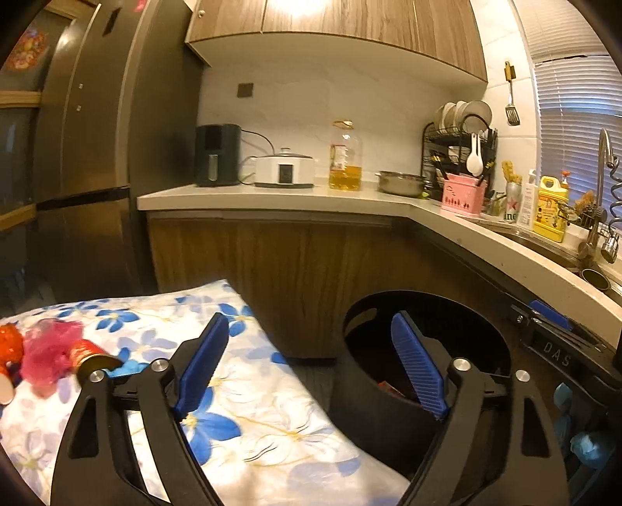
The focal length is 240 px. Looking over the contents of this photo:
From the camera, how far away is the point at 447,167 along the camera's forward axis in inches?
41.35

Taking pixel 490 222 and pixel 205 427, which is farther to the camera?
pixel 490 222

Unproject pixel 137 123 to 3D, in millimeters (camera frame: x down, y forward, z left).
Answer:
(-473, 602, 622)

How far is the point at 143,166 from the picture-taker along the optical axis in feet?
2.33

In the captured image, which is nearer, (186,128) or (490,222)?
(490,222)

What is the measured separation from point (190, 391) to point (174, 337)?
319 millimetres

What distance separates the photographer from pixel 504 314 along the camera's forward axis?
34.1 cm

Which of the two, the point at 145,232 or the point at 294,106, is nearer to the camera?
the point at 145,232

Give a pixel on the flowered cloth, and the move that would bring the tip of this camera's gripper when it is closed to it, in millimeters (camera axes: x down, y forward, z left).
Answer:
[272,408], offset (138, 97, 41)

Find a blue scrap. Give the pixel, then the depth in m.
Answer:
[130,366], 0.182 m

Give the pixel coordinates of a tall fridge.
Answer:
(77, 175)

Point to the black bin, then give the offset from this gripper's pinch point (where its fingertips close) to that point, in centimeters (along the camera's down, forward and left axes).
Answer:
(447,322), offset (7.4, 19.6, -22.0)

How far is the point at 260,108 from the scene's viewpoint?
112.8cm

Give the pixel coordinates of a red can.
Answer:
[87,356]

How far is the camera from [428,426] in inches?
5.96

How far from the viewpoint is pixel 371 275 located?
0.88 m

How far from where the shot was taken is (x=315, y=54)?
0.93 meters

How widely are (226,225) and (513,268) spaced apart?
806 mm

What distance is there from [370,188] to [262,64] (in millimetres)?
957

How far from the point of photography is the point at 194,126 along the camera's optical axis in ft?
3.59

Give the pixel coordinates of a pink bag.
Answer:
(50,356)

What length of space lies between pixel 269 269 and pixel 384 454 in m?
0.71

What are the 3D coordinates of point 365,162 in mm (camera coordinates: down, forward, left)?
(-515, 1259, -316)
